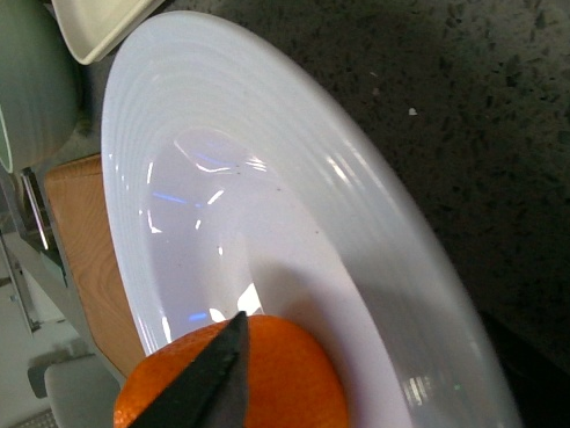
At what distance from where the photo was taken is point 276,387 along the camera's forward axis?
0.13 m

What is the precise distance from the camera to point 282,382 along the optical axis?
128 millimetres

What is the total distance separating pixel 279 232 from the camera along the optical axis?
153 millimetres

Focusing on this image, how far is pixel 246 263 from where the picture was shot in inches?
7.02

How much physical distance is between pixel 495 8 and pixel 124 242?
0.587 feet

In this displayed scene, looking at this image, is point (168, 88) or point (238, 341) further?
point (168, 88)

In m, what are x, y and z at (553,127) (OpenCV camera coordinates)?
(0.049, -0.016, 0.081)

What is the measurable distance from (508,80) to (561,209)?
0.03 metres

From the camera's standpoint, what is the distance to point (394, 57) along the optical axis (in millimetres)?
107

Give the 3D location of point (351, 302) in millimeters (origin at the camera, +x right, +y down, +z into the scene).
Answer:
(19, 25, 132)

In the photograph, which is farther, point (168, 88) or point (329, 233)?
point (168, 88)

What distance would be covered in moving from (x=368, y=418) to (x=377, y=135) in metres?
0.09

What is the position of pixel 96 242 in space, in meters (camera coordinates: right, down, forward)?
(-0.149, 0.023, 0.375)

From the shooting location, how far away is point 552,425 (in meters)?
0.07

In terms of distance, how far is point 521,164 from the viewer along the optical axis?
0.289 feet

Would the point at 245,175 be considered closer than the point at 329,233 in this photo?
No

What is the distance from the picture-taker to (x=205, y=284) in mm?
203

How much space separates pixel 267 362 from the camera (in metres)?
0.13

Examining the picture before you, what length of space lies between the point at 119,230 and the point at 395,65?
0.492 ft

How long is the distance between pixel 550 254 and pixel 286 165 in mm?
56

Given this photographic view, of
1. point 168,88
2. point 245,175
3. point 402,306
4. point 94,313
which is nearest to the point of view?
point 402,306

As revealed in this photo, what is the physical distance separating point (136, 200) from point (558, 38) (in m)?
0.16

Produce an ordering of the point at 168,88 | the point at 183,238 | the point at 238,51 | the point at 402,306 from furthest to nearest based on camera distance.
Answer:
the point at 183,238, the point at 168,88, the point at 238,51, the point at 402,306
